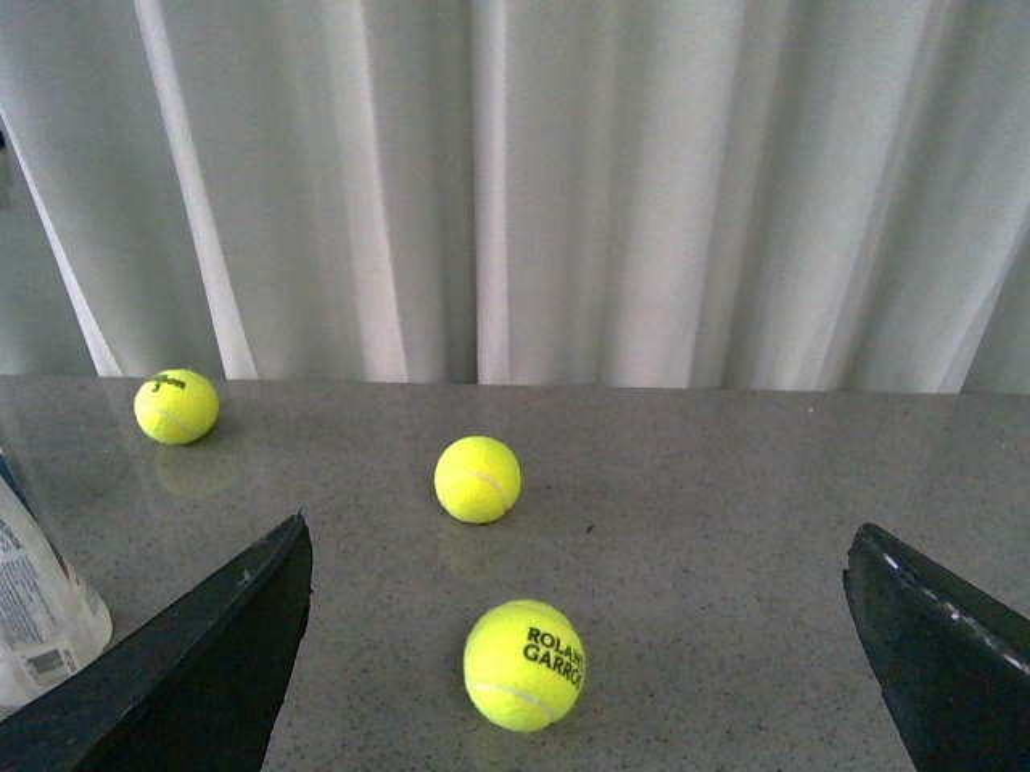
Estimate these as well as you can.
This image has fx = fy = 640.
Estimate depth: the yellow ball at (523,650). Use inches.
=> 13.1
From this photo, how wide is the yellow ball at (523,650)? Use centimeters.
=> 6.5
